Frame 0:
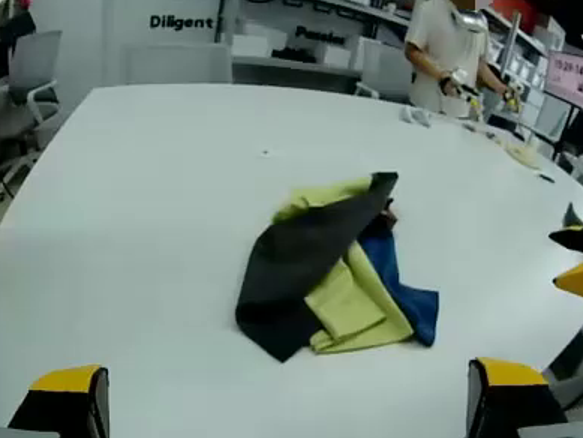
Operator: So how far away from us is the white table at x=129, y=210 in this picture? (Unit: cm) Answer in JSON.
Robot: {"result_cm": 41.7}
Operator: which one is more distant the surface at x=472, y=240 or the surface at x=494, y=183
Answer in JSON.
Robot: {"result": "surface at x=494, y=183"}
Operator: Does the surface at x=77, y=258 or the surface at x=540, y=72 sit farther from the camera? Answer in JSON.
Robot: {"result": "surface at x=540, y=72"}
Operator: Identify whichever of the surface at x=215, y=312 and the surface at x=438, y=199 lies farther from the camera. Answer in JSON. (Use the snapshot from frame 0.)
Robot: {"result": "surface at x=438, y=199"}
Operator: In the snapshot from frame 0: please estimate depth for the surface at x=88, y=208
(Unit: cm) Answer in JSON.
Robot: {"result_cm": 40.5}
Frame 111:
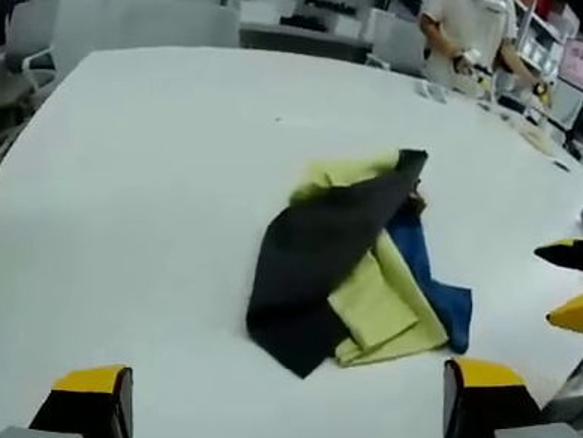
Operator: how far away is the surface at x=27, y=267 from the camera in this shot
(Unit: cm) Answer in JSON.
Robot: {"result_cm": 23.5}
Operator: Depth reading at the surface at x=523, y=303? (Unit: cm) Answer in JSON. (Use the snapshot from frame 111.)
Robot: {"result_cm": 34.5}
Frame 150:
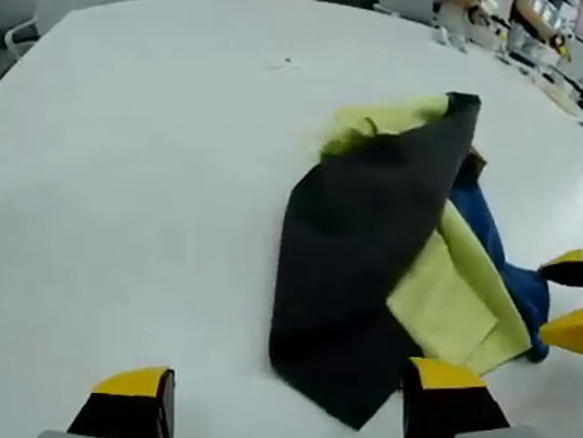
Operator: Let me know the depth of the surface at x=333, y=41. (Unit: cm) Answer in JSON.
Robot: {"result_cm": 55.0}
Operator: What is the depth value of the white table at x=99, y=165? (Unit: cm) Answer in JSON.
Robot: {"result_cm": 23.1}
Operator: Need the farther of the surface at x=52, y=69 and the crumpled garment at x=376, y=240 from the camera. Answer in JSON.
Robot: {"result": "surface at x=52, y=69"}
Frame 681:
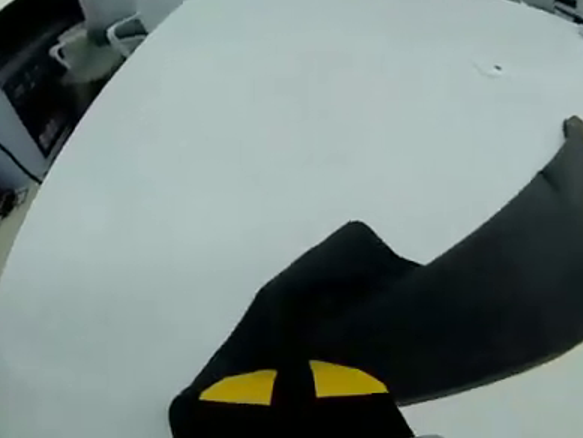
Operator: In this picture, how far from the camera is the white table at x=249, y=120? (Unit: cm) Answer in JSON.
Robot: {"result_cm": 24.0}
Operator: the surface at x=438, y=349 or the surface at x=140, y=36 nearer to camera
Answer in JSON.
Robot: {"result": "surface at x=438, y=349"}
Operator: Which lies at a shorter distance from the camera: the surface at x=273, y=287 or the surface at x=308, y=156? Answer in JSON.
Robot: {"result": "surface at x=273, y=287"}
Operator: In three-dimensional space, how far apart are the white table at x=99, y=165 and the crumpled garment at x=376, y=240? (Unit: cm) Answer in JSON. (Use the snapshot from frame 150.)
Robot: {"result_cm": 22.6}
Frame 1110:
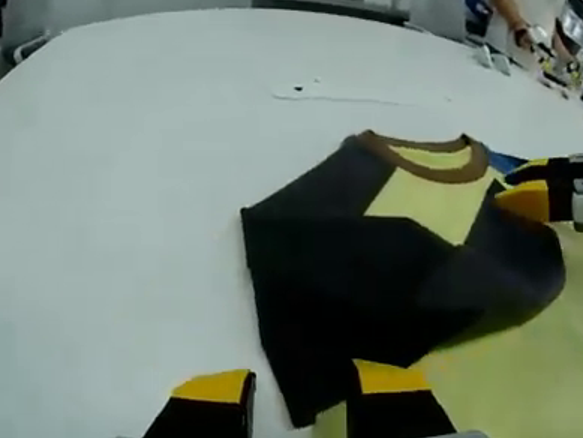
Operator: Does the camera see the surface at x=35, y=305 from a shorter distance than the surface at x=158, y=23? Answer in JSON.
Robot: {"result": true}
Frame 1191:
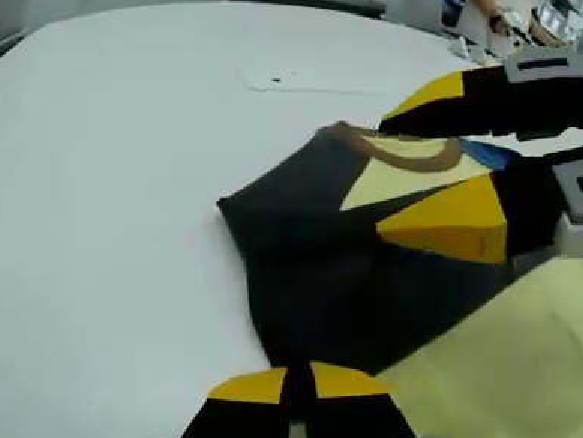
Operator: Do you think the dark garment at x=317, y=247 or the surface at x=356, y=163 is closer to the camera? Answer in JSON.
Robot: {"result": "dark garment at x=317, y=247"}
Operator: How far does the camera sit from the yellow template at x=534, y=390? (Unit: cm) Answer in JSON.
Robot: {"result_cm": 12.0}
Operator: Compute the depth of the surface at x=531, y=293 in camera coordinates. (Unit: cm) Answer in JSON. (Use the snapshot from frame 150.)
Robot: {"result_cm": 21.3}
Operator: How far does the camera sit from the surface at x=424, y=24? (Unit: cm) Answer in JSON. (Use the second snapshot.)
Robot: {"result_cm": 130.2}
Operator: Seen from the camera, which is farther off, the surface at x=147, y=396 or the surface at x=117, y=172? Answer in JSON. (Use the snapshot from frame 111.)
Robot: {"result": "surface at x=117, y=172"}
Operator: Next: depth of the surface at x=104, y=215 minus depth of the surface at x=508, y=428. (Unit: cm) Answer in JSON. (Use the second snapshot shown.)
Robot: {"result_cm": 26.0}
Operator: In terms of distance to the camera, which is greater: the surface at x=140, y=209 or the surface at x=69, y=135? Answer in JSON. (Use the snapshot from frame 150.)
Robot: {"result": "surface at x=69, y=135"}
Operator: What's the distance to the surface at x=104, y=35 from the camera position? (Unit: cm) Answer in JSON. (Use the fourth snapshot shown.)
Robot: {"result_cm": 141.0}
